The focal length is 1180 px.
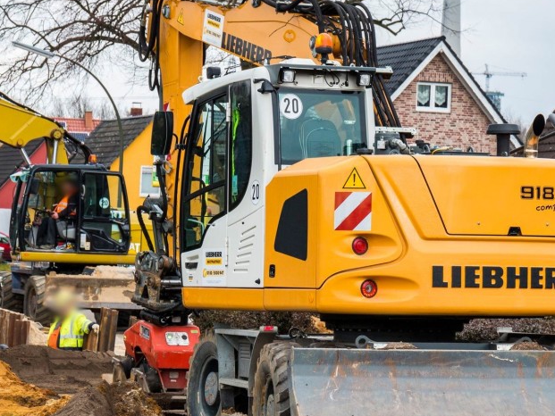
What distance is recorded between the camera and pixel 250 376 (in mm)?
8900

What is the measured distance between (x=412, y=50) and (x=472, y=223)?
2777cm

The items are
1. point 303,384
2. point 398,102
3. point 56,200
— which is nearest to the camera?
point 303,384

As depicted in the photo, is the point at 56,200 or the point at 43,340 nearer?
the point at 43,340

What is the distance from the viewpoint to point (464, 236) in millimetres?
8184

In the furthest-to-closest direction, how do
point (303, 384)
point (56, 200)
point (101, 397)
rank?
point (56, 200)
point (101, 397)
point (303, 384)

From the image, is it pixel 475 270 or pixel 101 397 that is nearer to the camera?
pixel 475 270

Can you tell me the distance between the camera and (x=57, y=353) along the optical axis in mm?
14729

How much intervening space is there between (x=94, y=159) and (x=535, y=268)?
14.5 m

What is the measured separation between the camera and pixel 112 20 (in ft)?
93.0

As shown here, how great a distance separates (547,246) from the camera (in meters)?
8.37

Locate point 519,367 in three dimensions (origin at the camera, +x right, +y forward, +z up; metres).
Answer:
(1.66, 8.17, -1.09)

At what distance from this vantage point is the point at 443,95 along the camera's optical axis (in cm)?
3527

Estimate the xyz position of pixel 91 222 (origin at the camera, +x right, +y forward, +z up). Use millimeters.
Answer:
(-3388, 21473, -269)

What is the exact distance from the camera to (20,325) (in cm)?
1724

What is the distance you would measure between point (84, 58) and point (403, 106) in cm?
1013

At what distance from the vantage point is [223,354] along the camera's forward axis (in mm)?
9760

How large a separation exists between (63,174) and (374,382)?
14.0 m

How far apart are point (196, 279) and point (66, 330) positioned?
21.9 feet

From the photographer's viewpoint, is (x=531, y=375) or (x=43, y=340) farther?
(x=43, y=340)

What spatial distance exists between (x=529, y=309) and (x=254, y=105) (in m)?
2.52

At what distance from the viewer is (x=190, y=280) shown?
10123mm

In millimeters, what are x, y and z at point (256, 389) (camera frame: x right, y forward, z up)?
(-155, 8550, -1311)
